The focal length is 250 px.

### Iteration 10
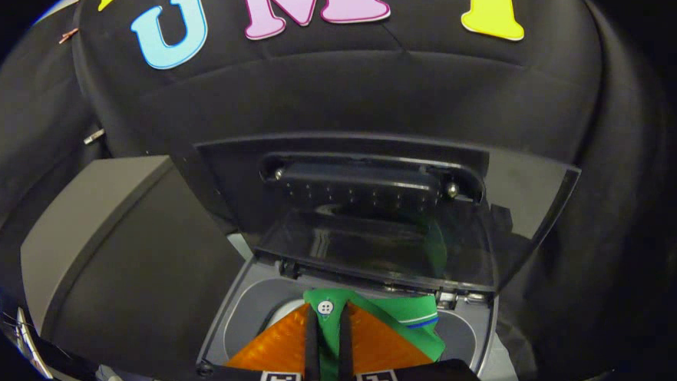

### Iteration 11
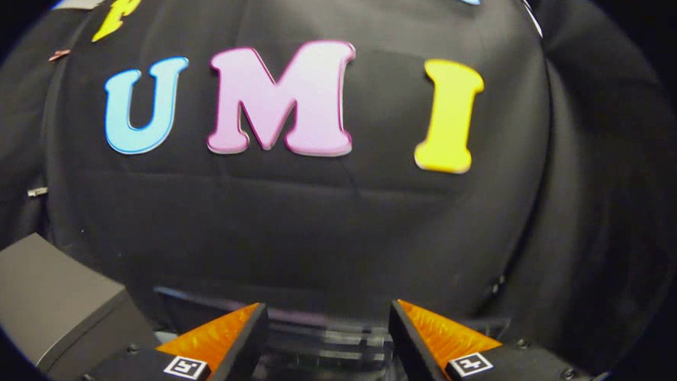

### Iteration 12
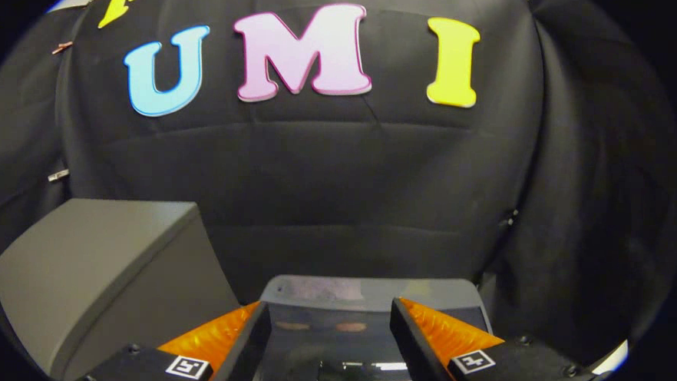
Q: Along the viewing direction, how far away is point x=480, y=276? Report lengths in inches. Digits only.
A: 34.4
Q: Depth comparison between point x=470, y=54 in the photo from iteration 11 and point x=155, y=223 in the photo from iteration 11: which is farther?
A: point x=155, y=223 in the photo from iteration 11
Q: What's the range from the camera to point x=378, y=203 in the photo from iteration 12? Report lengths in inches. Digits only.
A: 28.7
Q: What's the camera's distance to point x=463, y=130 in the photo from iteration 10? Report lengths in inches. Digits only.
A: 22.6
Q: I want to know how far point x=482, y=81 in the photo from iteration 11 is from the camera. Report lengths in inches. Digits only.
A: 21.2
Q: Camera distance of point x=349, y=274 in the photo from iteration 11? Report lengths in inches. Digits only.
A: 25.4
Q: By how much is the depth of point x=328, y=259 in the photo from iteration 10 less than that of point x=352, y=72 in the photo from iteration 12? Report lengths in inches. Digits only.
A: 10.5
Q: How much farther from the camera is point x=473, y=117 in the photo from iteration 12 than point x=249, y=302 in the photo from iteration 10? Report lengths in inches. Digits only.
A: 11.5
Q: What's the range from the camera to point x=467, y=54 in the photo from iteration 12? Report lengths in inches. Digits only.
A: 21.5
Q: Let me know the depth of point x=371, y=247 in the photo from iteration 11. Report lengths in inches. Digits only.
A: 24.8
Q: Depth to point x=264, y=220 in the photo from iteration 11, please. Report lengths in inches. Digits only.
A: 23.9
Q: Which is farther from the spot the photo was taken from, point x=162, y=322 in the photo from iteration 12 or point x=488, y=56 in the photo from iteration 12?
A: point x=488, y=56 in the photo from iteration 12
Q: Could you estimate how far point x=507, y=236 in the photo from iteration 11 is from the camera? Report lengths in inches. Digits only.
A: 25.2
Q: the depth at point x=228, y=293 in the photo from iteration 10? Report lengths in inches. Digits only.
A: 12.8
